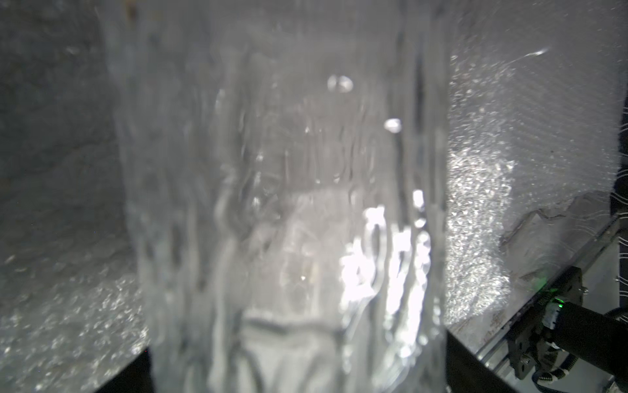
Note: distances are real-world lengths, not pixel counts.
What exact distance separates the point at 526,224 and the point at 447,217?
0.160 metres

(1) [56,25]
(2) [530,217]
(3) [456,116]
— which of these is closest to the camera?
(1) [56,25]

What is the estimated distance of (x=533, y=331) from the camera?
306mm

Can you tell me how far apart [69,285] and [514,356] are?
1.559 ft

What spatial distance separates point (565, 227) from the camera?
341mm

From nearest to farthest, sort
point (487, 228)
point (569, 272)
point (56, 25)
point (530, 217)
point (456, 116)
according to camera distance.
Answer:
point (56, 25), point (456, 116), point (487, 228), point (530, 217), point (569, 272)

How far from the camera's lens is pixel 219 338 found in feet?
0.438

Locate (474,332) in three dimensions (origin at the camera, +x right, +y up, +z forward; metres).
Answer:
(0.200, -0.166, 0.266)

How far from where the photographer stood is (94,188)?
0.384ft

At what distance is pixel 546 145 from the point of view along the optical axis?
0.289m

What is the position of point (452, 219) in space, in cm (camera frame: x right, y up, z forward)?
(14.9, -3.1, 23.0)

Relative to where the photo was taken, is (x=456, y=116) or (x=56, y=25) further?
(x=456, y=116)

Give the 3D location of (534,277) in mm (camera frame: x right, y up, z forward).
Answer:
(325, -123, 316)

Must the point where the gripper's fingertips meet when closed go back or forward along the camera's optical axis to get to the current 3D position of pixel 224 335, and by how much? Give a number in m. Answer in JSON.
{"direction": "forward", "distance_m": 0.039}

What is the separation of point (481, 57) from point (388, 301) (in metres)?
0.249

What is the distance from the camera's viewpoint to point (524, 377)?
0.307 metres

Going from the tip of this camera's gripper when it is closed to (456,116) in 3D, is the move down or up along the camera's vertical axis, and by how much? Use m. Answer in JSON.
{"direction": "up", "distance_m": 0.116}

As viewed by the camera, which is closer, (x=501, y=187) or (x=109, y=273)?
(x=109, y=273)

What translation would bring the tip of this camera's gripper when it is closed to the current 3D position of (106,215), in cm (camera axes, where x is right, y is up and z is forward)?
(-11.1, 3.6, 2.5)

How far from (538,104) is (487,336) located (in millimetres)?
280

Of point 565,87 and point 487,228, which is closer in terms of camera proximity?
point 487,228

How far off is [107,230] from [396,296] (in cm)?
24.1

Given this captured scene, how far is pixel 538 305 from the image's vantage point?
31.8 centimetres

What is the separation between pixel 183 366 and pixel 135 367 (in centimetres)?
1.2

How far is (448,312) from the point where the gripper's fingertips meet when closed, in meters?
0.227

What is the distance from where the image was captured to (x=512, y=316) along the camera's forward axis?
0.300 metres

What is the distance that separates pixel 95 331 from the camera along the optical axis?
122 mm
